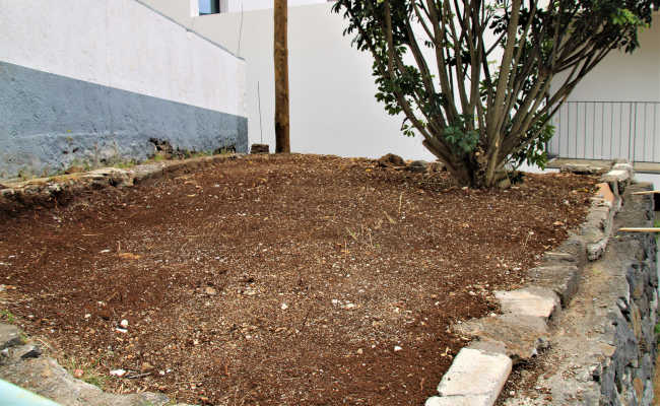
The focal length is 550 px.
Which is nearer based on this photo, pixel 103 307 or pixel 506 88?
pixel 103 307

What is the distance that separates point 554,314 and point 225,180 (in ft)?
11.4

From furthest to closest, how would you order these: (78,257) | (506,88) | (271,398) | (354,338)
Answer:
(506,88)
(78,257)
(354,338)
(271,398)

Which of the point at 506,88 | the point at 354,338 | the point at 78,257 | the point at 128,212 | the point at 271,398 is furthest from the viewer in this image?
the point at 506,88

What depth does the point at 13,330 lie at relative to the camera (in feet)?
7.84

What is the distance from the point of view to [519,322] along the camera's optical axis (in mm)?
2719

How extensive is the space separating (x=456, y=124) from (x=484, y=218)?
3.90ft

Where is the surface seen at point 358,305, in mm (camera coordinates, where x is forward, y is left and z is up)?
(2891, -153, -539)

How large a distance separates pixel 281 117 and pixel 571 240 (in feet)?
17.5

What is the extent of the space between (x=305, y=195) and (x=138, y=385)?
288 cm

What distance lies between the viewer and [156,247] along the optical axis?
3.71 meters

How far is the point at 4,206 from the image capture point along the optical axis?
13.1 feet

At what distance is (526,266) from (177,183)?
11.3ft

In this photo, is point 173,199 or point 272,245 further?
point 173,199

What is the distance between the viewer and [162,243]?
3787mm

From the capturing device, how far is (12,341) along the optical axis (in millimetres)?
2281

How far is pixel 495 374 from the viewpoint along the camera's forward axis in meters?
2.23

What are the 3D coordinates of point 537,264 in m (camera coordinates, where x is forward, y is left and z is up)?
(3.52, -1.34, -0.40)

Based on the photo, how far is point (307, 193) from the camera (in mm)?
4996

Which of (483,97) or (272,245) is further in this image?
(483,97)

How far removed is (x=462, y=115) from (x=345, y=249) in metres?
2.36

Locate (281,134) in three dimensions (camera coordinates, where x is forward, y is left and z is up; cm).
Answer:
(850, 75, 106)

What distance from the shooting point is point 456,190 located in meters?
5.33
